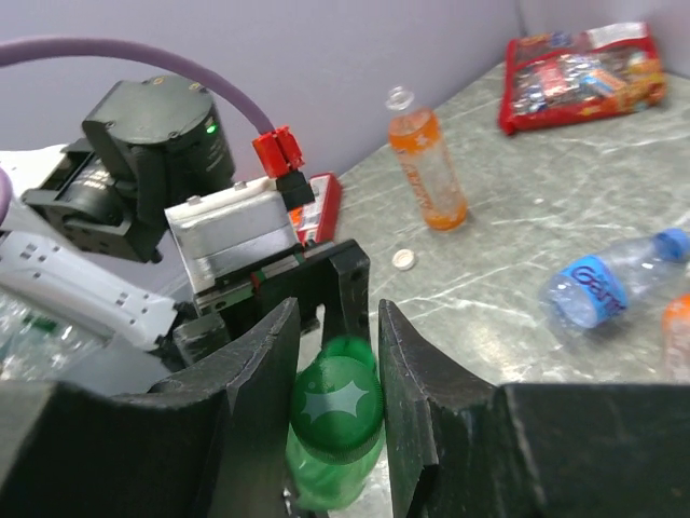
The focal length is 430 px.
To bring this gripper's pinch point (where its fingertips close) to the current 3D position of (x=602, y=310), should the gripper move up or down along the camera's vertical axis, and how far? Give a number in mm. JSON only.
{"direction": "down", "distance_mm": 34}

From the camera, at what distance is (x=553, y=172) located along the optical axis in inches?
23.55

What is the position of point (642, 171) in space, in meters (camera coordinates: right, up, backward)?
(0.370, 0.109, -0.537)

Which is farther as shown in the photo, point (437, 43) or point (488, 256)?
point (437, 43)

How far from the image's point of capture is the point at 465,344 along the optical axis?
0.51 meters

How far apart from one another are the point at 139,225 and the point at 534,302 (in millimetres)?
425

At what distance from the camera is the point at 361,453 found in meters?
0.12

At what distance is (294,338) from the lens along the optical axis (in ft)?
0.38

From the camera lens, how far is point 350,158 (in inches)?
33.32

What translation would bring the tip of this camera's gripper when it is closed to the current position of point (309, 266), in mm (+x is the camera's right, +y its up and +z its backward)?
(-17, 13, -76)

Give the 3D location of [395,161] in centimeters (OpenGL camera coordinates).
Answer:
(7.7, 17.3, -77.3)

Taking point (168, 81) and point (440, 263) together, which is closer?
point (168, 81)

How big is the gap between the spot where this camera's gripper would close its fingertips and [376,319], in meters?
0.44

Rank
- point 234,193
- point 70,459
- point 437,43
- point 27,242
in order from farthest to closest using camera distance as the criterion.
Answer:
point 437,43
point 27,242
point 234,193
point 70,459

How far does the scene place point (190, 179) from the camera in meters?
0.23

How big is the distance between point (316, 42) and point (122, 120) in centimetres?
55.9

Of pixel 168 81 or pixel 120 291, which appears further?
pixel 120 291

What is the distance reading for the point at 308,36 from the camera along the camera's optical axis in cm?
68.5

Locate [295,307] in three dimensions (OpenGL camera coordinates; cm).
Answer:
(-1.8, -1.6, -13.5)

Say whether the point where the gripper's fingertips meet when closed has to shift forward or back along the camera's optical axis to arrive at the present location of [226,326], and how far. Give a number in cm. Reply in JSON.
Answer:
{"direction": "forward", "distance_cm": 7.0}

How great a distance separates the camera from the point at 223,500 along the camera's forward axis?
0.217ft

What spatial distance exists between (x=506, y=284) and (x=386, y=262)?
0.594ft

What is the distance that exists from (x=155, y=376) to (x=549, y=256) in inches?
25.26

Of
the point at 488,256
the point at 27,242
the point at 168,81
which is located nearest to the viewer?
the point at 168,81

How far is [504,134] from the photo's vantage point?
2.262 ft

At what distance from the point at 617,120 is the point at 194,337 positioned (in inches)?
25.63

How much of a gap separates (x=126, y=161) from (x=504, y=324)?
1.403 ft
